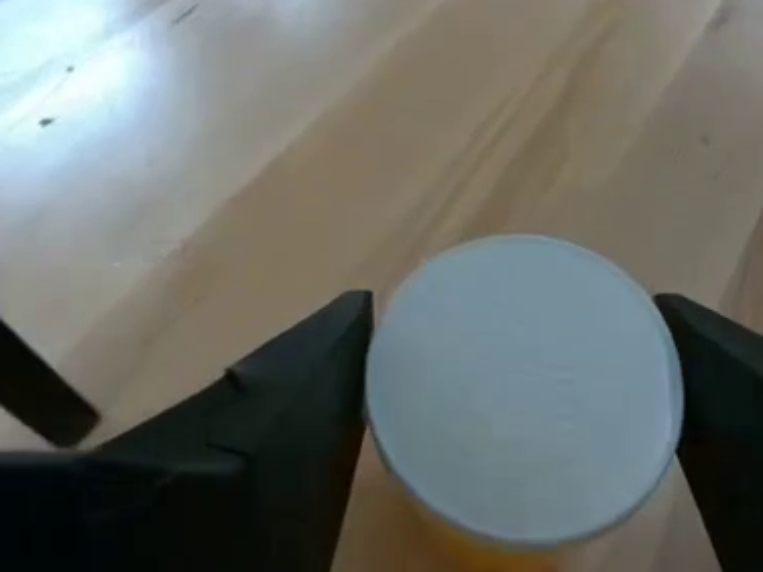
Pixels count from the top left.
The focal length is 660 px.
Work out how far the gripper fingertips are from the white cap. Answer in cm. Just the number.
1.8
